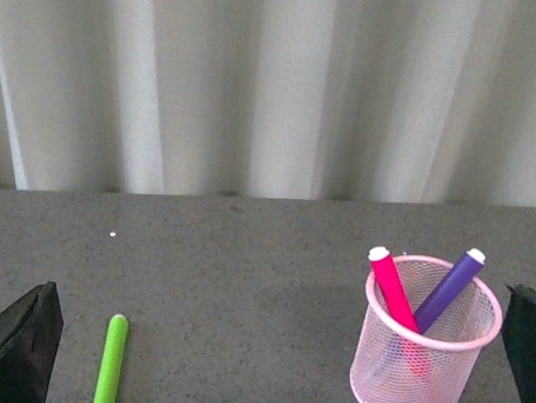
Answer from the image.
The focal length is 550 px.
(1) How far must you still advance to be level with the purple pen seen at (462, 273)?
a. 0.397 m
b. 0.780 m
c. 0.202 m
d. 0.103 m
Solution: c
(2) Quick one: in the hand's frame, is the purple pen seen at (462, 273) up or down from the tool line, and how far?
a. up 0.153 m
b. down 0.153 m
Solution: b
